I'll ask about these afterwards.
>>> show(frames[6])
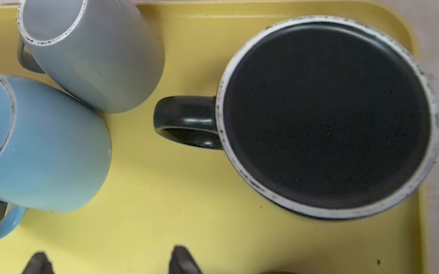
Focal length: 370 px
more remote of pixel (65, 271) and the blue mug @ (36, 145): Pixel (65, 271).
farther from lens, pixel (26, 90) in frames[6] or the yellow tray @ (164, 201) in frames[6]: The yellow tray @ (164, 201) in frames[6].
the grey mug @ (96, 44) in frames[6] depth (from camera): 209mm.
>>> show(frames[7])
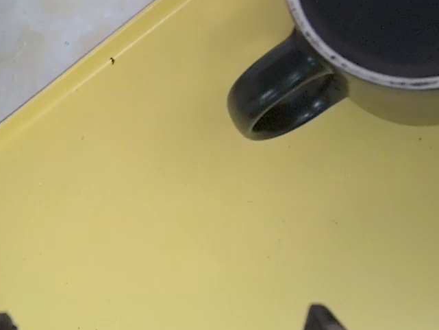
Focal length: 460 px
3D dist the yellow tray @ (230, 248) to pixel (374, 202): 75mm.
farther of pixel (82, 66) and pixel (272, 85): Pixel (82, 66).
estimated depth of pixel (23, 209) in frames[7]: 314mm.
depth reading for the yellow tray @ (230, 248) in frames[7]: 258mm.
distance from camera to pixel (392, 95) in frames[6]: 169mm.
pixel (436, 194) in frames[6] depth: 253mm.
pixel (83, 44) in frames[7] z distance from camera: 304mm.
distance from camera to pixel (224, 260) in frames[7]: 259mm.
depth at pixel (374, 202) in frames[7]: 233mm.
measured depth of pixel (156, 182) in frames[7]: 276mm.
